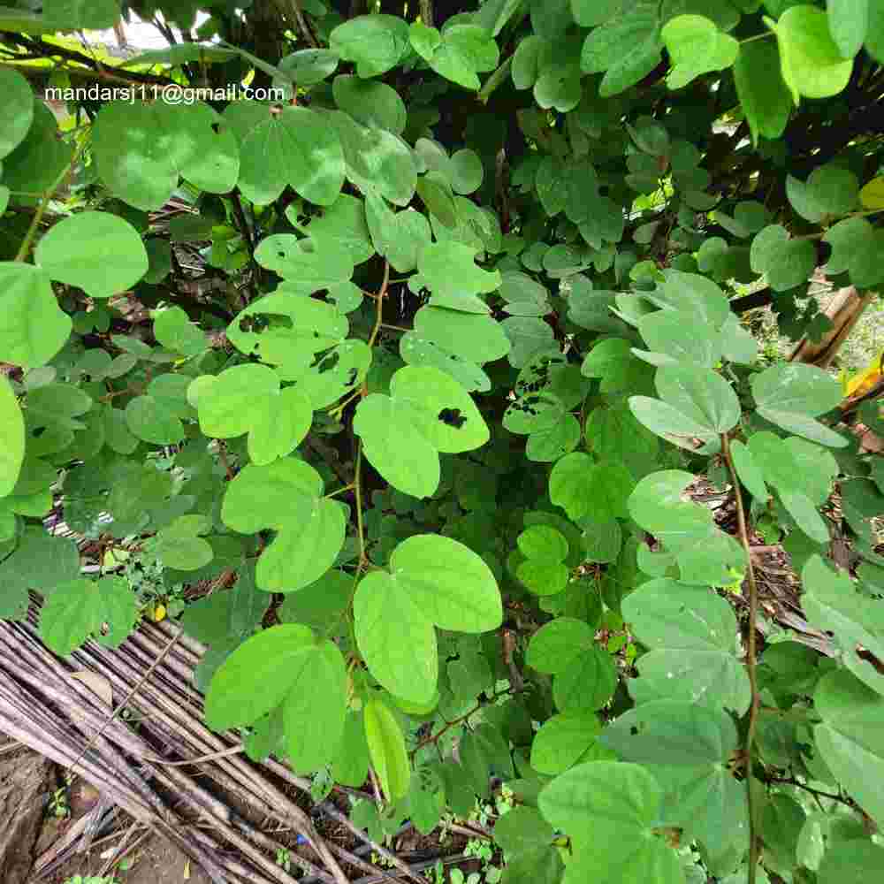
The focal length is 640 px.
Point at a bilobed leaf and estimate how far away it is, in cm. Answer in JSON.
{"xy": [686, 765], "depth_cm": 24.1}
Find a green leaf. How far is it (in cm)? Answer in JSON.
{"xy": [163, 150], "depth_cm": 31.2}
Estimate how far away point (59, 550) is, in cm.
41.7
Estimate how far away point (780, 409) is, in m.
0.337
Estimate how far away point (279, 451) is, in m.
0.293
